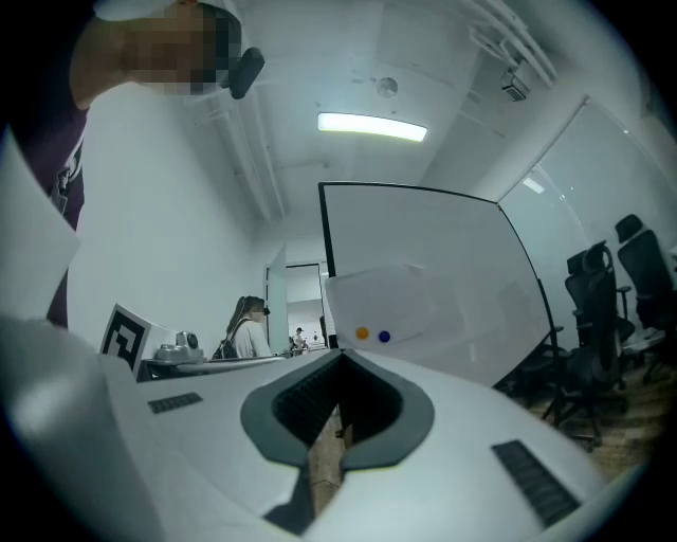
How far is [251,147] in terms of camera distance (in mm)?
1839

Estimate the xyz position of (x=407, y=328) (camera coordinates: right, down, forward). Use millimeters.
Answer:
(187, 160, 409)

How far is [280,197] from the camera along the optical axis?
2822 mm

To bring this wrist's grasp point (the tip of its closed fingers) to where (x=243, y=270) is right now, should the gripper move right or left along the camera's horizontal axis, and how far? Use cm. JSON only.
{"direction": "left", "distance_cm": 166.0}

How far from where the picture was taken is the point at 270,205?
9.737 ft

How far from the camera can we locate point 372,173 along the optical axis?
2622mm

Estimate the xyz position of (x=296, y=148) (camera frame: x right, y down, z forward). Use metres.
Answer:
(-0.661, -1.866, 2.060)

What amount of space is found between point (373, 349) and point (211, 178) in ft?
8.308

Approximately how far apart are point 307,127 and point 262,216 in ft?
6.580

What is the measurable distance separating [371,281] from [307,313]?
2590 mm

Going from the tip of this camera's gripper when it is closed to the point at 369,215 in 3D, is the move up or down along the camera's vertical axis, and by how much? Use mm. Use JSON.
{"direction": "up", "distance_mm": 258}

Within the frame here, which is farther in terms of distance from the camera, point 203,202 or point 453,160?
point 453,160

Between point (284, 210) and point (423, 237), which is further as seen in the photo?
point (284, 210)

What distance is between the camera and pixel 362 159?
2.352 meters

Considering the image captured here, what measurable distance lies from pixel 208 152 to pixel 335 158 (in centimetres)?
185.8

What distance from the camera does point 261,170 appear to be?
2.246 metres

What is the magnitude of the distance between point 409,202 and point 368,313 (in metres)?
0.518

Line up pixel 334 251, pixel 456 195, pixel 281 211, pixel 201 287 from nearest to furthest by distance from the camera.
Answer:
pixel 334 251 < pixel 456 195 < pixel 201 287 < pixel 281 211

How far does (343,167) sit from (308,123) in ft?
3.092

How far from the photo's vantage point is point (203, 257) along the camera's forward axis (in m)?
1.526

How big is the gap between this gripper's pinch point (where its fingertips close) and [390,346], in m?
0.351

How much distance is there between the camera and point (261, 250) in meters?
2.965

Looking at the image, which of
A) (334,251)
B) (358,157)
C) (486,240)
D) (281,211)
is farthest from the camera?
(281,211)

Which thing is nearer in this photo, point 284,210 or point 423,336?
point 423,336

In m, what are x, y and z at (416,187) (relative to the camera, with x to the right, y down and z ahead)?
(0.376, -0.409, 0.695)

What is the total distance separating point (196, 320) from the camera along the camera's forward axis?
51.11 inches

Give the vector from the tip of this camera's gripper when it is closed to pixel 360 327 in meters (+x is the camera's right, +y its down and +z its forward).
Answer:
(0.060, 0.096, 0.298)
